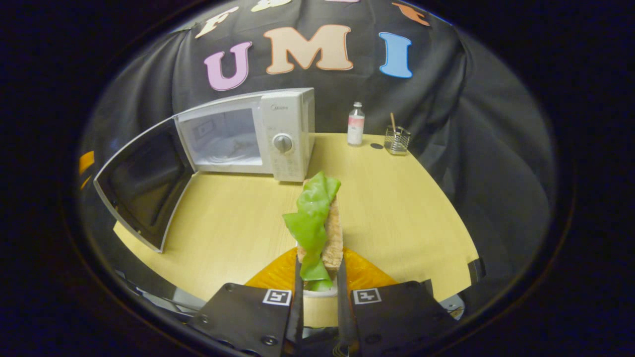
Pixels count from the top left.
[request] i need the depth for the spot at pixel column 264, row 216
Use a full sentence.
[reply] The spot at pixel column 264, row 216 has a depth from the camera of 33.0 centimeters.
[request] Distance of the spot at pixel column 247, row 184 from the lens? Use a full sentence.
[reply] In camera coordinates, the spot at pixel column 247, row 184 has a depth of 41.5 centimeters.
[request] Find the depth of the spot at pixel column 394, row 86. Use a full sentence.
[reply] The estimated depth of the spot at pixel column 394, row 86 from the camera is 50.7 centimeters.
